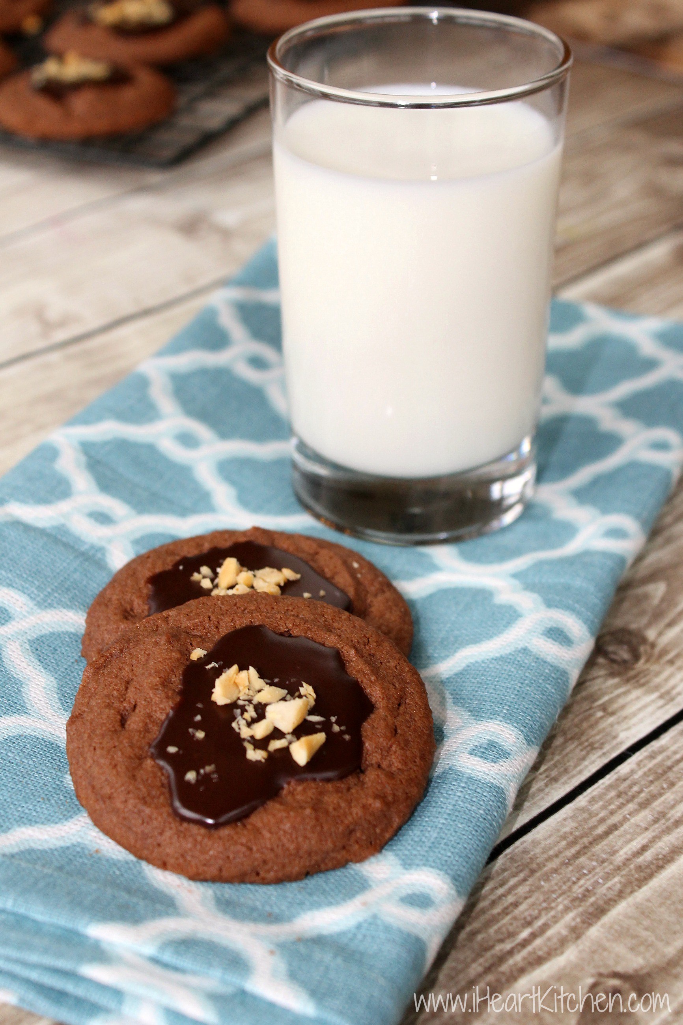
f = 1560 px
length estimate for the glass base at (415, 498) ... 5.2 centimeters
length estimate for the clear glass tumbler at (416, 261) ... 11.1 centimeters
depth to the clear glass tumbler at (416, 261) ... 30.8 centimeters
